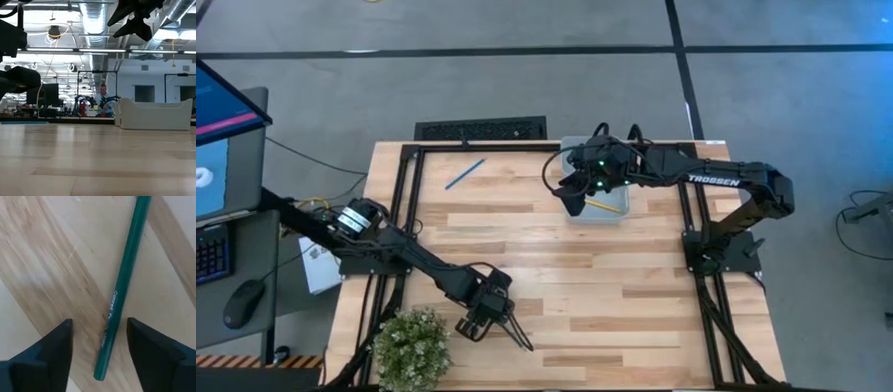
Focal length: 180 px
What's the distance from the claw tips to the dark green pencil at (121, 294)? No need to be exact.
The dark green pencil at (121, 294) is 3 cm away.
